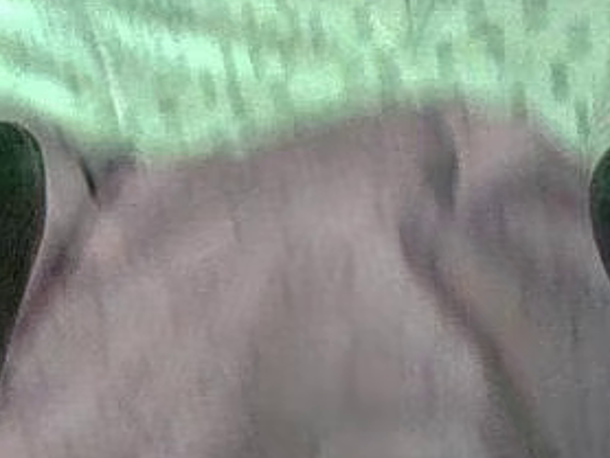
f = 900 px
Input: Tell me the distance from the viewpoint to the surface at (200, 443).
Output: Around 23.1 centimetres.
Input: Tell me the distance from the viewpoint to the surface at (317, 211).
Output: Around 26.4 centimetres.
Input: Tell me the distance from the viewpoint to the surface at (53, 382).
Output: Around 25.0 centimetres.
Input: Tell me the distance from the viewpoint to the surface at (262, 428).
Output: Around 23.0 centimetres.
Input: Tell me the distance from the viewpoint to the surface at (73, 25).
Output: Around 34.2 centimetres.
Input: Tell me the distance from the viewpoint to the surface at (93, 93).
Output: Around 31.7 centimetres.
